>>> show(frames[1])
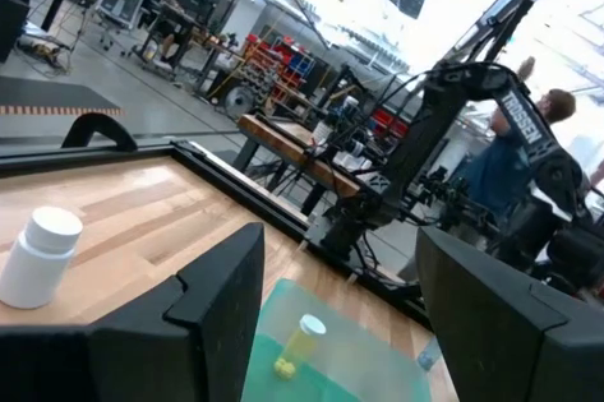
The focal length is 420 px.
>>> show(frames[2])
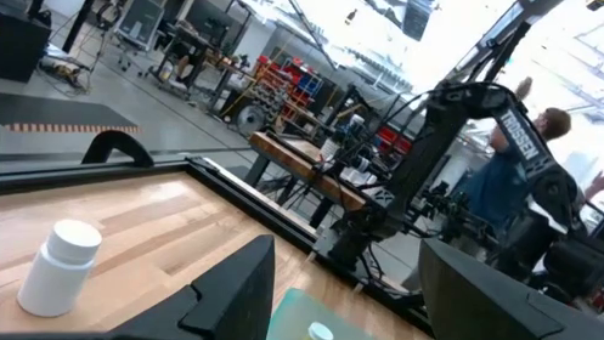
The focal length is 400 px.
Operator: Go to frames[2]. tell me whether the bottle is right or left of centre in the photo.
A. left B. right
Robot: A
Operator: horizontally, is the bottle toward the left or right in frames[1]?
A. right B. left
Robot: B
